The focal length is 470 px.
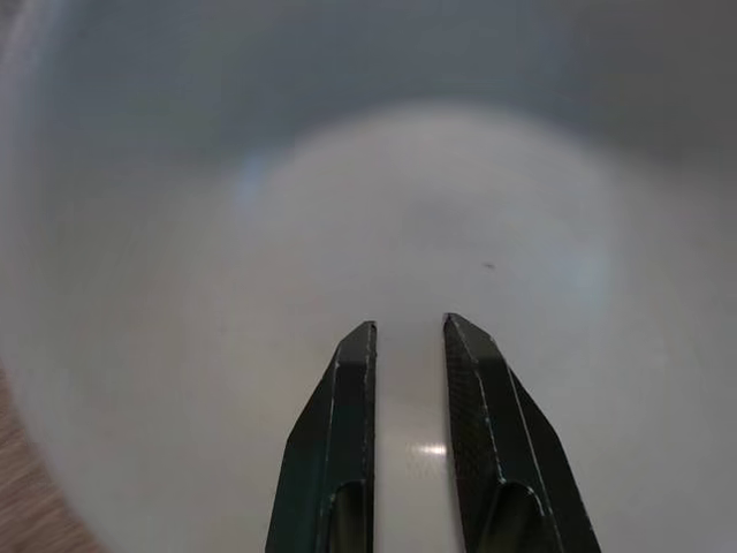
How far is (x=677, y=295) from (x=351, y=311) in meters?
0.073

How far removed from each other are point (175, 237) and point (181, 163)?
0.017 meters

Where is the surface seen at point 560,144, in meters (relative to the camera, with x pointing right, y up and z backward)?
(0.045, 0.032, -0.114)

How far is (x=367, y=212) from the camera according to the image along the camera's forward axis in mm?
116

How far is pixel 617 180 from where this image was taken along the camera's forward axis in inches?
4.36

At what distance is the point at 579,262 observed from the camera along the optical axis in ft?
0.366

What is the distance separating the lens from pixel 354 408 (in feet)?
0.243

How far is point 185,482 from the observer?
0.287ft

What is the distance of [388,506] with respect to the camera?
91 mm

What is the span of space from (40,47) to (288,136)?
5.1 cm

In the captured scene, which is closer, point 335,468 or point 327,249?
point 335,468

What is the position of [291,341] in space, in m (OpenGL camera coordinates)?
(-0.019, -0.015, -0.110)

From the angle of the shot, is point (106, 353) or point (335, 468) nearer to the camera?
point (335, 468)

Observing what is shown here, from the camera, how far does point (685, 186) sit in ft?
0.342

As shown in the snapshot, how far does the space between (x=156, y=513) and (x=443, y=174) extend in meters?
0.092

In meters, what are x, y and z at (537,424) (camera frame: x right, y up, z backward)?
(0.025, -0.023, -0.073)

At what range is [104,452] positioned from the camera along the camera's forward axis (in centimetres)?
8.5

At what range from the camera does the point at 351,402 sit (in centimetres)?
7.5

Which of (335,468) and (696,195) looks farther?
(696,195)

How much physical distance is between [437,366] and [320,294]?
0.032 meters
